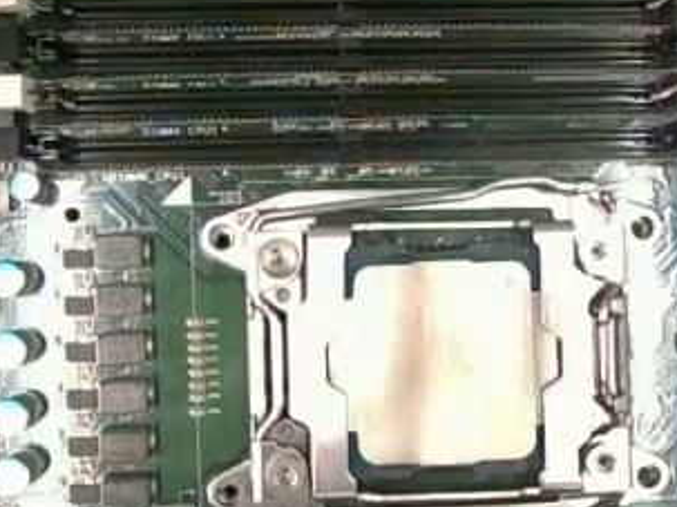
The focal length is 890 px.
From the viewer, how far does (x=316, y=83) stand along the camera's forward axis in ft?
0.639

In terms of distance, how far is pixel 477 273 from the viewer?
0.189 m

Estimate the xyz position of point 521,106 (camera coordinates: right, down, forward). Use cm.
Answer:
(4.1, -3.3, 19.7)

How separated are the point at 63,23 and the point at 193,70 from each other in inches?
1.12

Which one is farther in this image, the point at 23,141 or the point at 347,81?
the point at 347,81

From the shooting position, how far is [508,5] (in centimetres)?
19.7

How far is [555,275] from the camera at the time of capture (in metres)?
0.193

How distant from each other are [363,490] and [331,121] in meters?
0.081

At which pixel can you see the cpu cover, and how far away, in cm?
[282, 396], 19.0 cm

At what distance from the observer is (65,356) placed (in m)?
0.191

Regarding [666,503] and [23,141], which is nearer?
[23,141]

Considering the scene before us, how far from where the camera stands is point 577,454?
192 millimetres

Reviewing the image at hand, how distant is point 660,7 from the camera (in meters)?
0.195

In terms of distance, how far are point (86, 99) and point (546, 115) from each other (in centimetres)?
10.0

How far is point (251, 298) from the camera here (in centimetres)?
19.1

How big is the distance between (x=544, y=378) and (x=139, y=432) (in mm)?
87

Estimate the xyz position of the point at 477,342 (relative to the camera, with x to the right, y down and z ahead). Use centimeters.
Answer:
(3.0, 1.9, 18.9)
